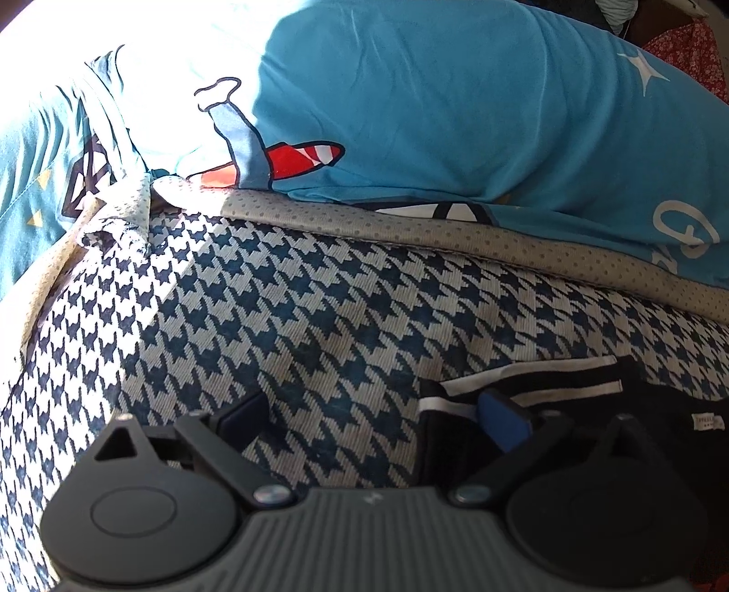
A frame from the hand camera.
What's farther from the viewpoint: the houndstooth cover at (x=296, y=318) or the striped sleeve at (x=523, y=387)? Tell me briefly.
The houndstooth cover, I'd say.
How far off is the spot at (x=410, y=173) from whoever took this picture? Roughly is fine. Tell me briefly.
Maybe 0.23m.
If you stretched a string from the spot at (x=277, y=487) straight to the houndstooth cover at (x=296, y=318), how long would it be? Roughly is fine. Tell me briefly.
Close to 0.12m.
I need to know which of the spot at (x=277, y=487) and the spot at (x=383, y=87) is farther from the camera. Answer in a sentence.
My answer is the spot at (x=383, y=87).
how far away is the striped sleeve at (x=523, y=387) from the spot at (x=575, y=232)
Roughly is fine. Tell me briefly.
Roughly 0.13m.
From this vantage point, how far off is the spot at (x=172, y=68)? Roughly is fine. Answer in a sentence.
The spot at (x=172, y=68) sits about 0.21m away.
